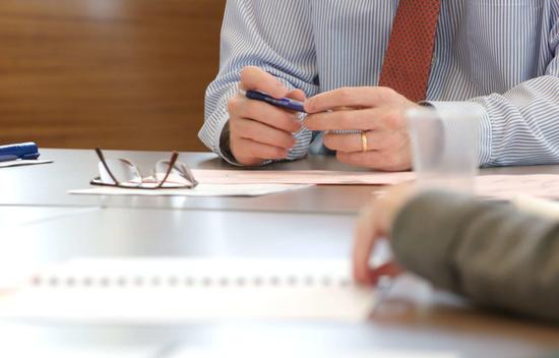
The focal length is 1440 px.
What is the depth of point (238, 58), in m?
2.528
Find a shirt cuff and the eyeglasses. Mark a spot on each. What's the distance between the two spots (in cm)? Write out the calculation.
Shirt cuff: at (482, 127), depth ≈ 214.7 cm
Eyeglasses: at (135, 177), depth ≈ 196.9 cm
Difference in the image plane ≈ 50.6 cm
Depth difference = 214.7 - 196.9 = 17.8 cm
Straight-line distance = sqrt(difference in the image plane^2 + depth difference^2) = sqrt(50.6^2 + 17.8^2) = 53.6 cm
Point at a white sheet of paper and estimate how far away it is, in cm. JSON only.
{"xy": [196, 190], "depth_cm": 186.0}
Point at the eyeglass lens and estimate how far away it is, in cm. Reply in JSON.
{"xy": [120, 172], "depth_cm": 199.6}
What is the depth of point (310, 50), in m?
2.586
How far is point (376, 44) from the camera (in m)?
2.504
